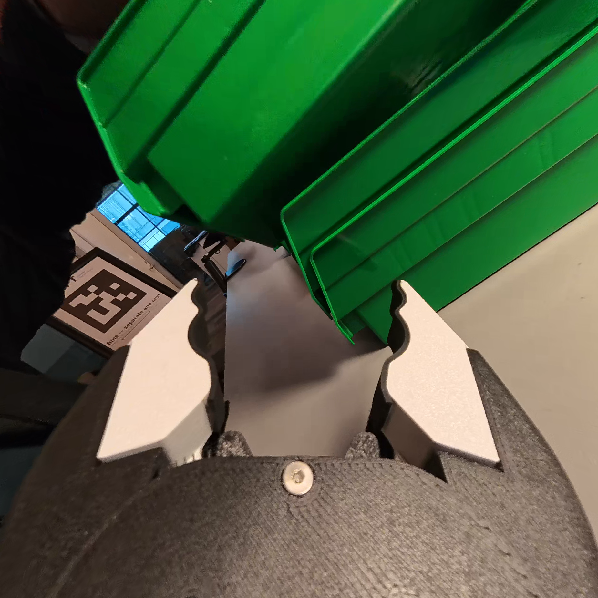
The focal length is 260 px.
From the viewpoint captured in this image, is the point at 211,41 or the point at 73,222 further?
the point at 73,222

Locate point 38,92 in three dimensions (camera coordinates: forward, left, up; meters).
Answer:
(0.205, 0.204, 0.162)

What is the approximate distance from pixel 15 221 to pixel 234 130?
0.339 metres

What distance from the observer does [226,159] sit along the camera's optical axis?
0.382 ft

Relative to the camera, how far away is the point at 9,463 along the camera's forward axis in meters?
0.220

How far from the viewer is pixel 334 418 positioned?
0.599 ft

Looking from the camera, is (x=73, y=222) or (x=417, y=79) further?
(x=73, y=222)

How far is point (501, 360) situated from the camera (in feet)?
0.468

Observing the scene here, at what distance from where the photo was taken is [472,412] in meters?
0.068

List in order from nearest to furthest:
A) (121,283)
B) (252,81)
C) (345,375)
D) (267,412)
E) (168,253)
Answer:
(252,81) → (345,375) → (267,412) → (121,283) → (168,253)

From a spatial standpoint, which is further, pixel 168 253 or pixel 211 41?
pixel 168 253

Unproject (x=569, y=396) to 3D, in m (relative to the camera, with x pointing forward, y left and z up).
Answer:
(0.116, -0.121, -0.044)

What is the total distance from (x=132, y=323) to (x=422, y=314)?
2.602ft

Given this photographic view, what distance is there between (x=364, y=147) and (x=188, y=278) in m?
5.192

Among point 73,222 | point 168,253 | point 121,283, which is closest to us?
point 73,222

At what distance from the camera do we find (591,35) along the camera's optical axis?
0.110m

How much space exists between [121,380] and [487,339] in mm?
183

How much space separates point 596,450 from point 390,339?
0.089 m

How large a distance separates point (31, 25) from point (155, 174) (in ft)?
0.546

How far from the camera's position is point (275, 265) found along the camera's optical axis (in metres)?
0.494

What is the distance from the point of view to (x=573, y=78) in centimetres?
12.3

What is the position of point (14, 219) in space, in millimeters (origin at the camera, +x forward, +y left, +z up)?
(289, 315, 88)

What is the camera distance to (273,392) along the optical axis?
0.796ft
